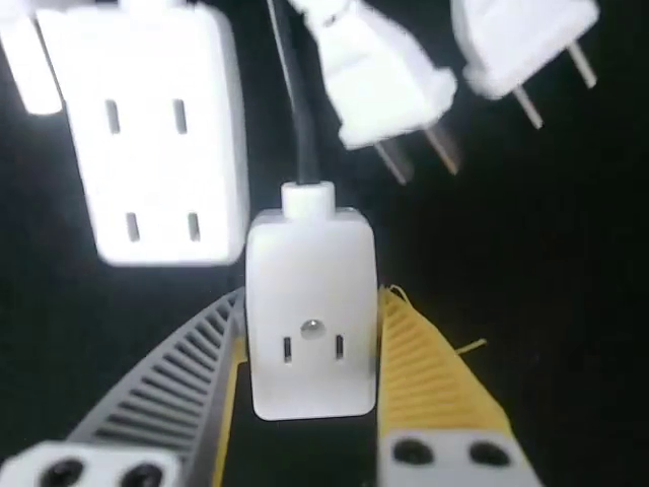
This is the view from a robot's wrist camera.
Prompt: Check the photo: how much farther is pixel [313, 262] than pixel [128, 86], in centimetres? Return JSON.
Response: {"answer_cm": 2.5}

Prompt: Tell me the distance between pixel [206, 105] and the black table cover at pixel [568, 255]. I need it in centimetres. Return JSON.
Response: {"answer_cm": 9.3}

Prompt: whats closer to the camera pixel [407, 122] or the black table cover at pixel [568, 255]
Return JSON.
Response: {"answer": "pixel [407, 122]"}

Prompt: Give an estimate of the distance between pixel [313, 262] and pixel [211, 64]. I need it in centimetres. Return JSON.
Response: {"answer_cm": 4.6}

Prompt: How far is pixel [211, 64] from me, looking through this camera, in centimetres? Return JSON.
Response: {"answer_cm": 7.7}

